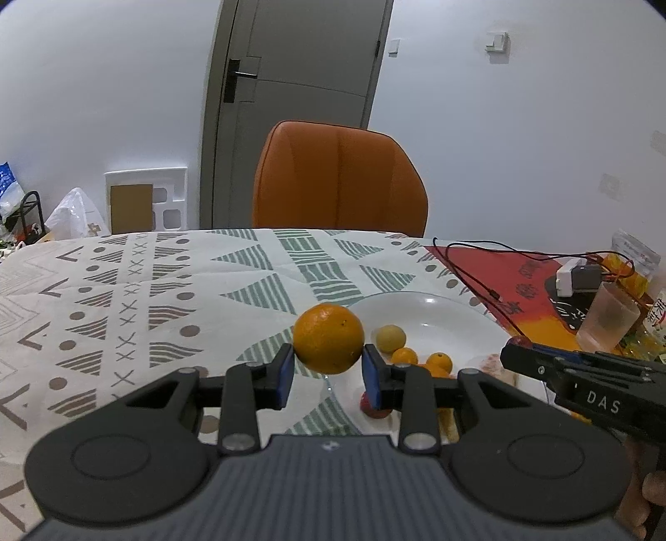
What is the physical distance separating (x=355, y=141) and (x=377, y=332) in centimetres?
62.7

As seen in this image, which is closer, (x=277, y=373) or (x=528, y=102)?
(x=277, y=373)

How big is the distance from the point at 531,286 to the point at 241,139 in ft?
4.807

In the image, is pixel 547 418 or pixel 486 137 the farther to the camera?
pixel 486 137

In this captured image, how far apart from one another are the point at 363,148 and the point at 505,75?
61.3 cm

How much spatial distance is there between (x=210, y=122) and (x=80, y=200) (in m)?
0.773

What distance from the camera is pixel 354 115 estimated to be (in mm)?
1580

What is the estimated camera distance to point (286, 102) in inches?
56.02

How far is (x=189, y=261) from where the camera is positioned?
363 millimetres

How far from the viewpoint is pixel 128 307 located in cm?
26.7

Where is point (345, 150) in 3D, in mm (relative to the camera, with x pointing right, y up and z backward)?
(41, 326, -750)

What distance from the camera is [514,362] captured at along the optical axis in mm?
179

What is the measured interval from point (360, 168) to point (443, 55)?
0.810m

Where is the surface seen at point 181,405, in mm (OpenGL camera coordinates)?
(-39, -34, -70)

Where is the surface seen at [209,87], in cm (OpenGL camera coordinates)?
(-59.7, 94.2, -123.9)

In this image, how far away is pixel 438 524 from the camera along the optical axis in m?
0.036

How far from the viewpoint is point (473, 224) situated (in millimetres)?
1028

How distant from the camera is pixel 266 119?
143.8 cm

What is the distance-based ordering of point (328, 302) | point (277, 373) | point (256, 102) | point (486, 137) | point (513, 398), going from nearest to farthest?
point (513, 398), point (277, 373), point (328, 302), point (486, 137), point (256, 102)

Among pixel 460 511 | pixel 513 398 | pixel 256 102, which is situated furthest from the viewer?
pixel 256 102

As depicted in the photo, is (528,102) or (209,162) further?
(209,162)

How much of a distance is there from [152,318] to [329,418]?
18.8 centimetres

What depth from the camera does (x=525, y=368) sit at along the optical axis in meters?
0.169
